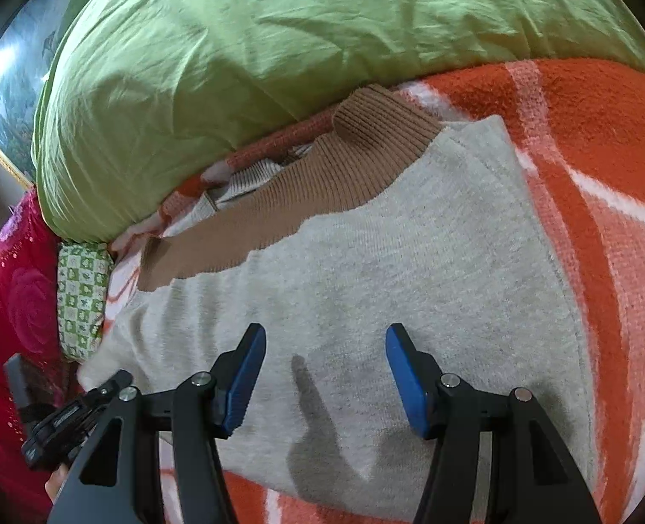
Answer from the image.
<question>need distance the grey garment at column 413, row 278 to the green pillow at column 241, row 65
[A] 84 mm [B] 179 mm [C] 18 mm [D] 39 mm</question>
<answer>[B] 179 mm</answer>
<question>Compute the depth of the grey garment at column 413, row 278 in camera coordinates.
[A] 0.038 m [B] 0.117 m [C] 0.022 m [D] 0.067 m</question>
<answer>[B] 0.117 m</answer>
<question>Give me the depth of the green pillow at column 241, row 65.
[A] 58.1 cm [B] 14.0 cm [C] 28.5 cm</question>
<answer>[B] 14.0 cm</answer>
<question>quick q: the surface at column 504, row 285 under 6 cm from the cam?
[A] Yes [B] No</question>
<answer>[B] No</answer>
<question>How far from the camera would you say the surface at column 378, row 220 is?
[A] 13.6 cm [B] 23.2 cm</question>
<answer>[A] 13.6 cm</answer>
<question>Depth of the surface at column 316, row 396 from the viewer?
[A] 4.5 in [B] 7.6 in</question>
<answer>[A] 4.5 in</answer>
